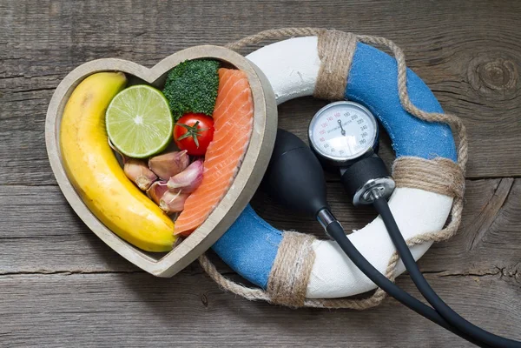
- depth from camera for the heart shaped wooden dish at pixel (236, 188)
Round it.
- 67 cm
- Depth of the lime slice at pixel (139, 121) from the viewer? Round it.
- 70 cm
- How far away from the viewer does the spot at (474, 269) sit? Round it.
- 74 cm
